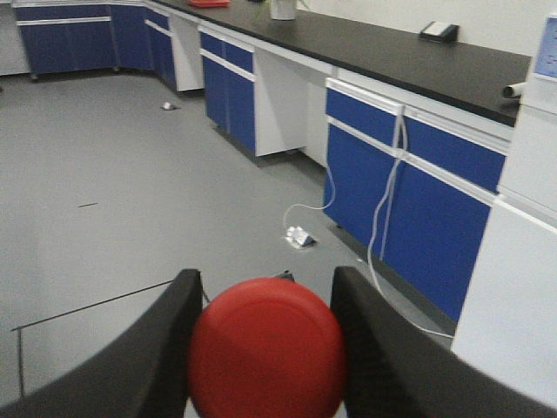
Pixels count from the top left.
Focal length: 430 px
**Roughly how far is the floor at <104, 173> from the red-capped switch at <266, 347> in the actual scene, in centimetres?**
248

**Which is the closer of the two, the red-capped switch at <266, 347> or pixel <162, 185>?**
red-capped switch at <266, 347>

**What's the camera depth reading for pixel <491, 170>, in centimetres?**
112

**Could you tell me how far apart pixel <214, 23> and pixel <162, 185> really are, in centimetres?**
99

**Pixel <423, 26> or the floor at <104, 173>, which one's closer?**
pixel <423, 26>

